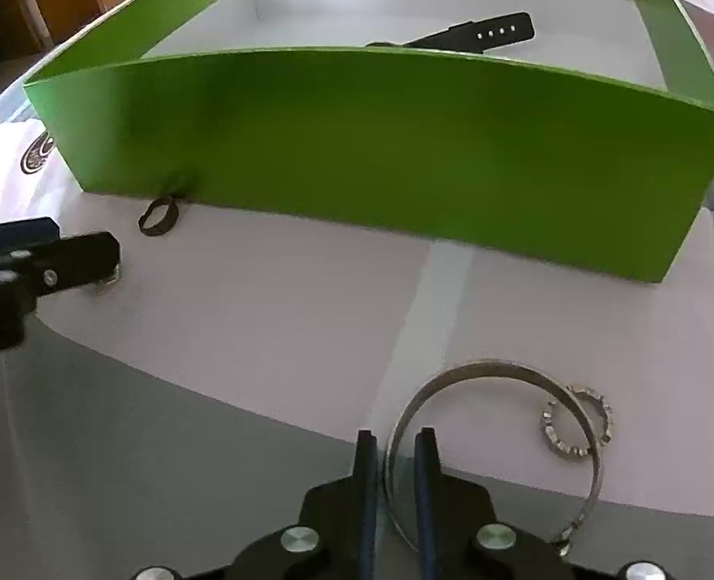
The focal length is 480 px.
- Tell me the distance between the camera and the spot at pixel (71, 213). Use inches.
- 8.9 inches
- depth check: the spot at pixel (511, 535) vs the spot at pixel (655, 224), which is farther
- the spot at pixel (655, 224)
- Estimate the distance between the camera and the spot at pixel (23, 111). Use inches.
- 13.6 inches
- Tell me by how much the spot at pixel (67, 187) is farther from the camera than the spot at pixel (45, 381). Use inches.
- 3.1 inches
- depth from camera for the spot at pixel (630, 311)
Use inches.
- 5.8 inches
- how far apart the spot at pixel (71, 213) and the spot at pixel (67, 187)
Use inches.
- 1.2 inches
